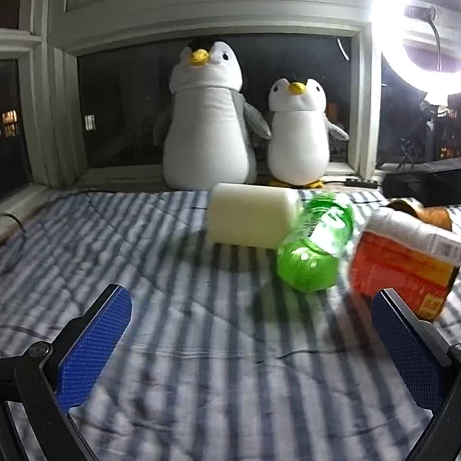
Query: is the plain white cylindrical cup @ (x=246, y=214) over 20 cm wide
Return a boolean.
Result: False
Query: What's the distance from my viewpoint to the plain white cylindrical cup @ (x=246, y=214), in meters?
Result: I'd say 0.322 m.
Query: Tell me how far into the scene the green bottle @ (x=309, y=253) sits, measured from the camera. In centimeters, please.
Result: About 25.1 cm from the camera.
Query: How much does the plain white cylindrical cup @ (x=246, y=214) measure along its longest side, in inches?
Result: I'd say 3.9 in.
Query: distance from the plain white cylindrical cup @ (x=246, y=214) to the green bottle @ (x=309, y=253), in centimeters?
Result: They're about 9.6 cm apart.
